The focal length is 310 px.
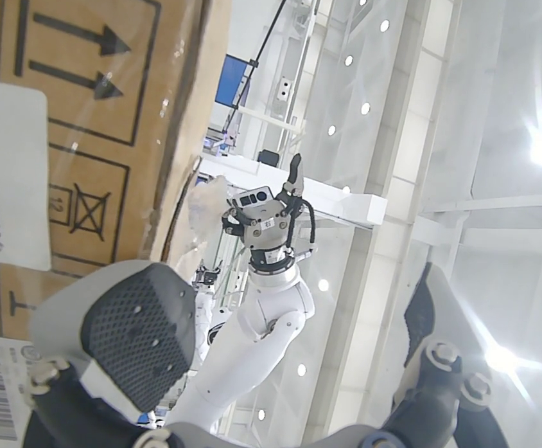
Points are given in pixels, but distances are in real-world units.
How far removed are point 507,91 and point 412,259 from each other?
8.870 ft

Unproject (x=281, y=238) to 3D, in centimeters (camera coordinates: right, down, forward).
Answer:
(1.5, 1.9, 41.5)

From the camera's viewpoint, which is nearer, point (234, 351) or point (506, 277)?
point (234, 351)

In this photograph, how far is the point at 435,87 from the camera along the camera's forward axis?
196.77 inches

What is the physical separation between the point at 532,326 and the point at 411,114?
341.5 cm

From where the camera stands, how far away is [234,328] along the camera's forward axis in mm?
461

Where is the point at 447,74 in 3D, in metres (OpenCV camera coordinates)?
(2.867, -2.424, 5.061)

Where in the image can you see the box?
(42,101)

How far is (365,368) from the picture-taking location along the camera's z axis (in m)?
5.124

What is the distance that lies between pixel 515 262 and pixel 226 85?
14.359ft

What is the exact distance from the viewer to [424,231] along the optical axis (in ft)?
16.357

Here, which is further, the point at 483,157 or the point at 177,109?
the point at 483,157

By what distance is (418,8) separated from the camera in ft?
16.615

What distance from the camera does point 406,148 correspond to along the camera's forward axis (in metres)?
4.966

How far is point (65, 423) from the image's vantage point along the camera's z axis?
2.51 inches

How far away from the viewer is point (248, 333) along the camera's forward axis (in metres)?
0.452

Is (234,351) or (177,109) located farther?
(234,351)

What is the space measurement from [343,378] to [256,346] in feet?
17.739
